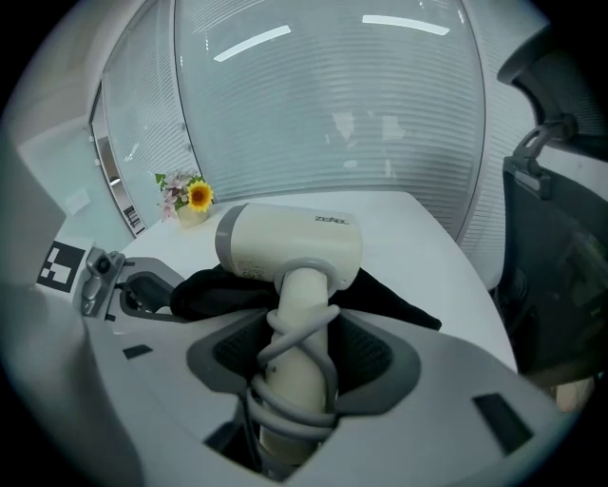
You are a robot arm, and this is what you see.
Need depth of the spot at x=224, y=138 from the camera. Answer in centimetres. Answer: Around 42.5 cm.
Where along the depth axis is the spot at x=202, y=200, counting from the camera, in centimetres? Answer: Depth: 38.1 cm.
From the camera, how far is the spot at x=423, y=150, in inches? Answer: Looks like 13.0 in.
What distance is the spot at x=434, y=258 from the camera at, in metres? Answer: 0.187 m or so.
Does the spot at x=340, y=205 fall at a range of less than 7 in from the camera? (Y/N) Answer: N.
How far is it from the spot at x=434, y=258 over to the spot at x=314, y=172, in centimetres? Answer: Best guess: 41.1 cm.
